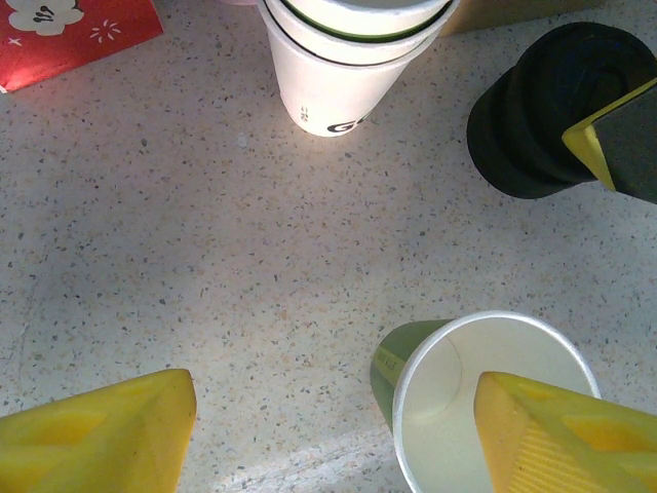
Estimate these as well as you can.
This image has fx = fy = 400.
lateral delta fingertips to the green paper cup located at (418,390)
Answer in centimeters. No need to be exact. Approximately 6 cm to the right.
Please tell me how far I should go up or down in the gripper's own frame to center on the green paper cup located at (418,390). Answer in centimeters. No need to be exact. Go 13 cm down.
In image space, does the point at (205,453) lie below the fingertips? Yes.
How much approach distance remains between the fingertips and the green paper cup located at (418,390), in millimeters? About 124 mm, forward only.
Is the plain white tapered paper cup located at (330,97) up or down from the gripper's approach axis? You'd move up.
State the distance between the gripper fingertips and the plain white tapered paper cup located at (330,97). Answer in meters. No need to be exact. Approximately 0.15 m.
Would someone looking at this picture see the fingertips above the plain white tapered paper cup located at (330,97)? No.
